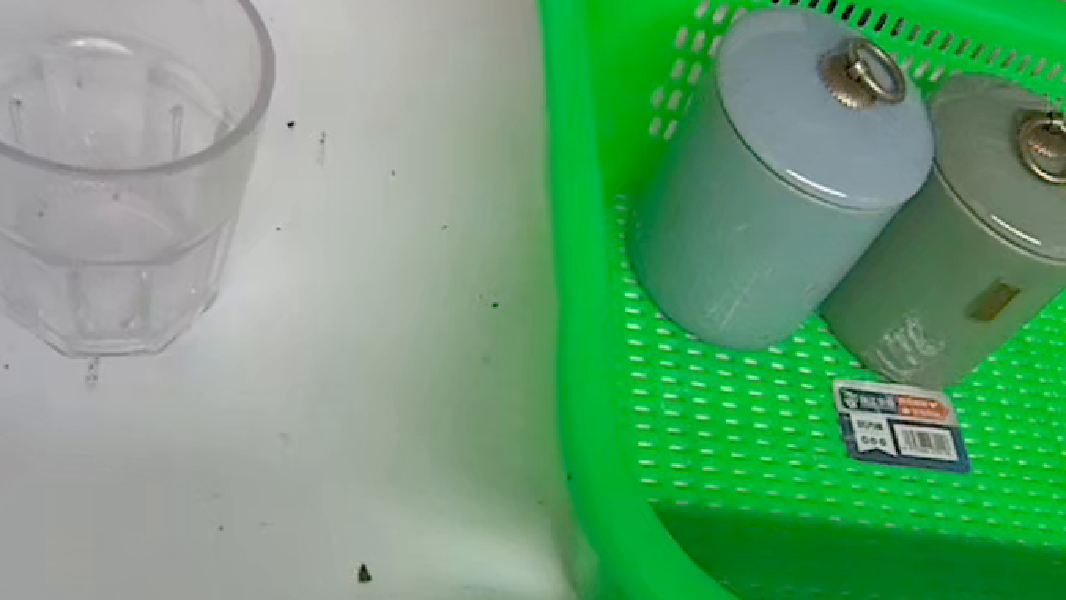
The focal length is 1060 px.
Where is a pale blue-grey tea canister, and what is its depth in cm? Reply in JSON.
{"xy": [805, 155], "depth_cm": 31.6}
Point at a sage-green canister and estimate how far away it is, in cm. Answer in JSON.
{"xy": [1014, 219], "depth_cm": 33.3}
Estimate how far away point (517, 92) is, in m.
0.428
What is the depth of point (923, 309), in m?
0.372
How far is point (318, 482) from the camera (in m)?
0.318
